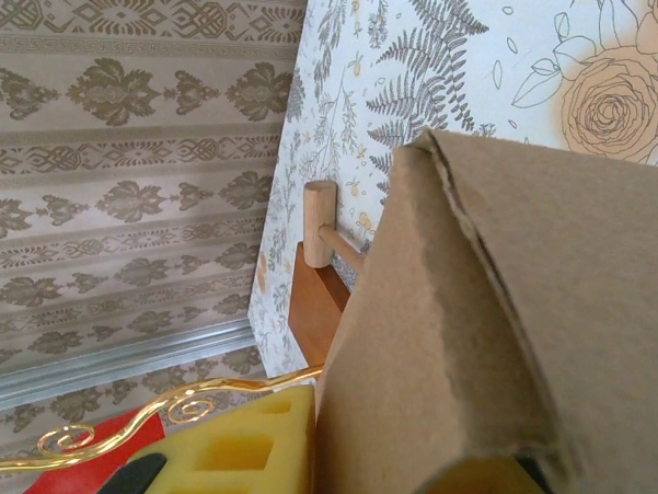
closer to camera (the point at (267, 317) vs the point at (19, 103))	The point at (19, 103)
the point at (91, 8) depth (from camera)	32 cm
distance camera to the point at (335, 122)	35 cm
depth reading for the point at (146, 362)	73 cm
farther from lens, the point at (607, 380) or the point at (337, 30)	The point at (337, 30)
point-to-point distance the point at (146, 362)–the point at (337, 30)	63 cm
